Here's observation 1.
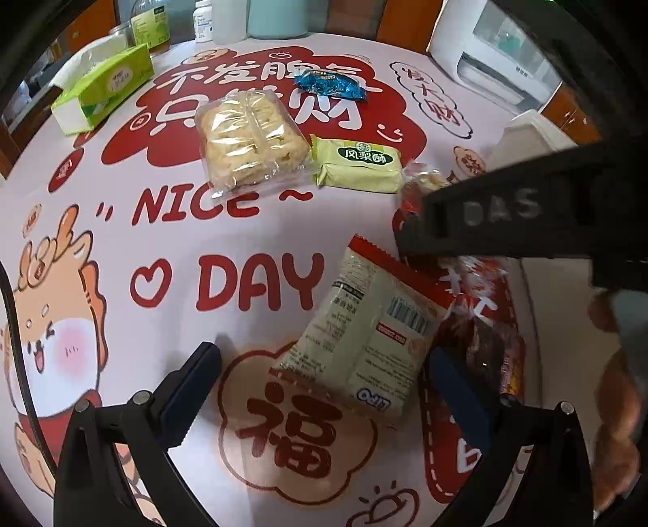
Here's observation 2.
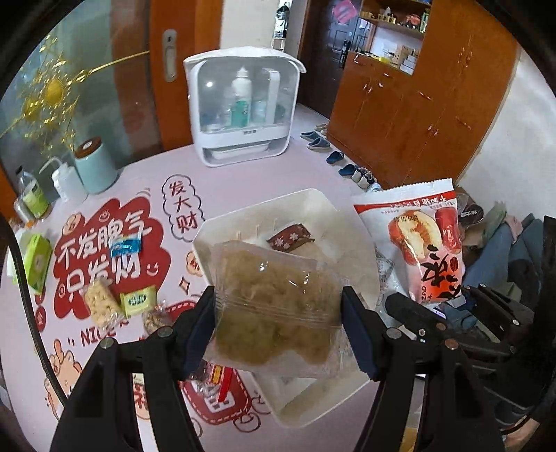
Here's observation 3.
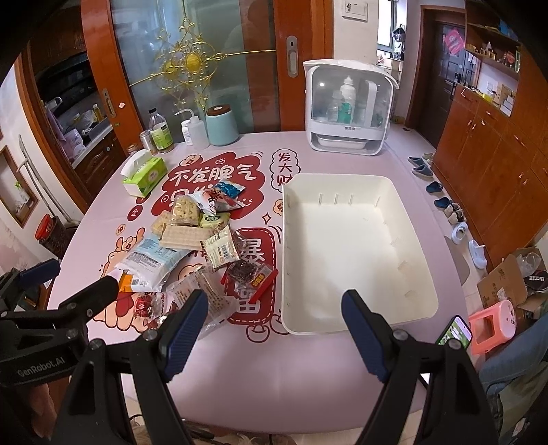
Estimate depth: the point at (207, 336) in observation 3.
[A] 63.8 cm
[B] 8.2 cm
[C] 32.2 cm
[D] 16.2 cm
[C] 32.2 cm
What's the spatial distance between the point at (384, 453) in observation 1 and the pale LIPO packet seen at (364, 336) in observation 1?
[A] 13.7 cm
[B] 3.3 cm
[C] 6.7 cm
[C] 6.7 cm
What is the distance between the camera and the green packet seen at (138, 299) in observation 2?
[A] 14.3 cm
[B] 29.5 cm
[B] 29.5 cm
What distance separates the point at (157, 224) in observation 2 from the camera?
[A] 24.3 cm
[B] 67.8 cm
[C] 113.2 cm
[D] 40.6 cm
[D] 40.6 cm
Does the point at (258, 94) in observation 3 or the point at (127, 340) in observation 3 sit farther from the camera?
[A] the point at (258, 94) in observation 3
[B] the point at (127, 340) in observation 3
[A] the point at (258, 94) in observation 3
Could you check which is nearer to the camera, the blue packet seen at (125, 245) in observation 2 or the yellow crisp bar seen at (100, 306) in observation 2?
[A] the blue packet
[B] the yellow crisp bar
[B] the yellow crisp bar
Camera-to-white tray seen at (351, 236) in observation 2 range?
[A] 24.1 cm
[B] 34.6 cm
[B] 34.6 cm
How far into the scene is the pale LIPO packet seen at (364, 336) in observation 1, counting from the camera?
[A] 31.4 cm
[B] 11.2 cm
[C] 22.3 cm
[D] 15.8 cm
[B] 11.2 cm
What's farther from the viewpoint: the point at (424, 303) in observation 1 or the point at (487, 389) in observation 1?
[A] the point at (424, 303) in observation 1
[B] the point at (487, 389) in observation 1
[A] the point at (424, 303) in observation 1
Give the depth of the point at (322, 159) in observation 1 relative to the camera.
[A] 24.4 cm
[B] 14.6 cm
[B] 14.6 cm
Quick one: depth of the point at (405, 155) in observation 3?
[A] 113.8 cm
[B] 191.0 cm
[B] 191.0 cm
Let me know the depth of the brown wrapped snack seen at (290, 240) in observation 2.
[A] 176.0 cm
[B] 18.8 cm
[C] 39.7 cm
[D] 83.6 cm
[C] 39.7 cm
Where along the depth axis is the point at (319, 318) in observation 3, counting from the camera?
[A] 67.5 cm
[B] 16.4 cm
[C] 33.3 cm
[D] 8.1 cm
[C] 33.3 cm
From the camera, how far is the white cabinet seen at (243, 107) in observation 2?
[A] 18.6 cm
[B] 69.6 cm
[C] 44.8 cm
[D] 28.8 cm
[C] 44.8 cm
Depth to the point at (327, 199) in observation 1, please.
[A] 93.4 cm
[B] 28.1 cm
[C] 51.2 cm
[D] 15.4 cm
[D] 15.4 cm
